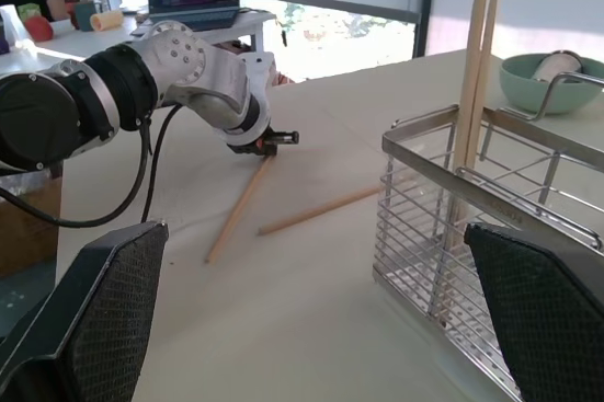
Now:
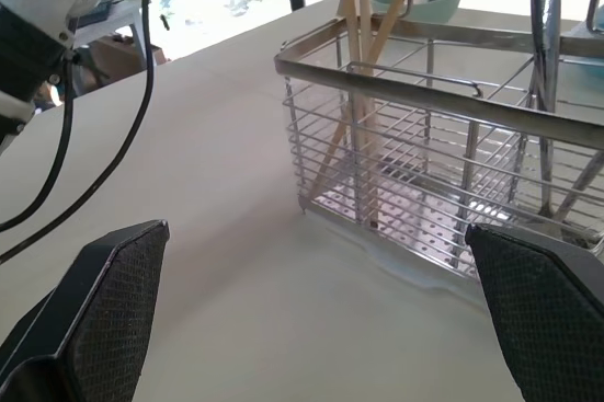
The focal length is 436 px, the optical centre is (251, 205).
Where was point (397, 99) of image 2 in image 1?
[501, 222]
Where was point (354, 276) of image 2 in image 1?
[409, 371]
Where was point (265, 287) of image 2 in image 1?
[316, 354]
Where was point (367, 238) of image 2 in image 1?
[433, 334]
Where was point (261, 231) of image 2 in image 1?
[326, 292]
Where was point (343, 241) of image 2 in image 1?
[407, 329]
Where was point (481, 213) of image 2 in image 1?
hidden
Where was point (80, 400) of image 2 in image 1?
on the gripper
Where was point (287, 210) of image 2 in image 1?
[358, 277]
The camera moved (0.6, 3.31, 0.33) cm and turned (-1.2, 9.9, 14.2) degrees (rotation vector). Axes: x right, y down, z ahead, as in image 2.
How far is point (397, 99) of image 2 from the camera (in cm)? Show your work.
Match in image 1: (501, 222)
Lens distortion: small
With the camera's turn undone = (501, 222) rotated by (1.2, -9.9, -14.2) degrees = (406, 164)
Parallax in y = 164 - 99 = 65 px
Pixels from centre = 164 - 205 = -41 px
Depth = (focal length * move down - pixels from centre * move ahead) / parallax = (436 * 3.31 - (-41) * 0.33) / 65 = (1443.16 - (-13.53)) / 65 = 1456.69 / 65 = 22.4 cm
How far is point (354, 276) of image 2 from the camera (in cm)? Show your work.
Match in image 1: (409, 371)
Lens distortion: small
With the camera's turn undone = (409, 371) rotated by (1.2, -9.9, -14.2) degrees = (360, 320)
Parallax in y = 320 - 276 = 44 px
Pixels from centre = 320 - 205 = 115 px
Depth = (focal length * move down - pixels from centre * move ahead) / parallax = (436 * 3.31 - 115 * 0.33) / 44 = (1443.16 - 37.95) / 44 = 1405.21 / 44 = 31.9 cm
